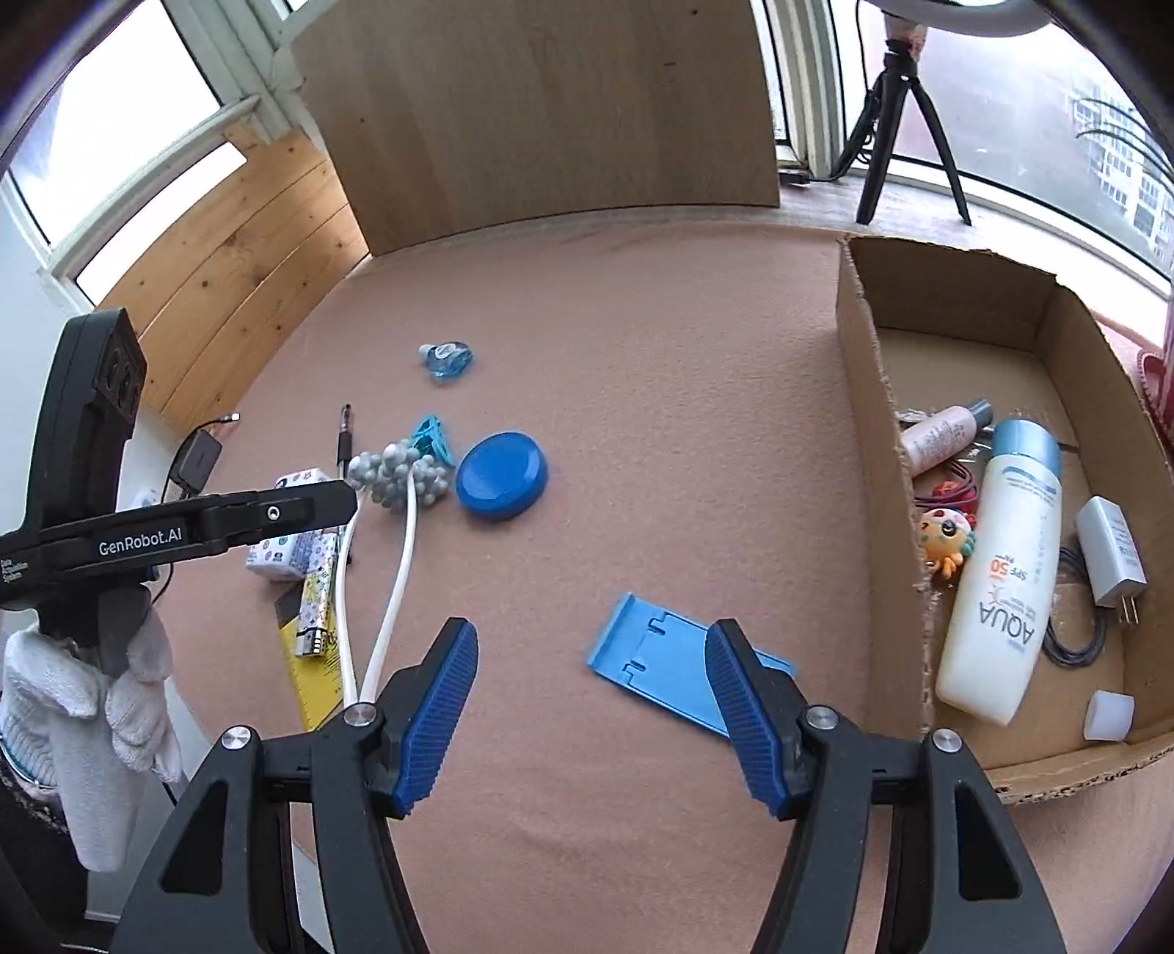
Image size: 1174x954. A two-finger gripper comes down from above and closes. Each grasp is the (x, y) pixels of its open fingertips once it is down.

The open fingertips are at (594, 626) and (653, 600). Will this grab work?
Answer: No

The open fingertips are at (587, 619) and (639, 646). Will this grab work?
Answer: Yes

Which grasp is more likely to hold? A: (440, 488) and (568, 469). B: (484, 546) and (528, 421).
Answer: B

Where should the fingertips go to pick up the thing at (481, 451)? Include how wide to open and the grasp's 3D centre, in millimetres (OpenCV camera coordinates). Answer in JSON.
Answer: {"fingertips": [[452, 521], [556, 438]], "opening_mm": 72, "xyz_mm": [-45, -16, 238]}

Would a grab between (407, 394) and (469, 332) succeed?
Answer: Yes

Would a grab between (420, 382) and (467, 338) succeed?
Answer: Yes

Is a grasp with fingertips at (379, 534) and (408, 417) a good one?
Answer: Yes

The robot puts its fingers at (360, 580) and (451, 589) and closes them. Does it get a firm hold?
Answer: No

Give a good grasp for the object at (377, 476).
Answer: [[355, 520], [442, 511]]

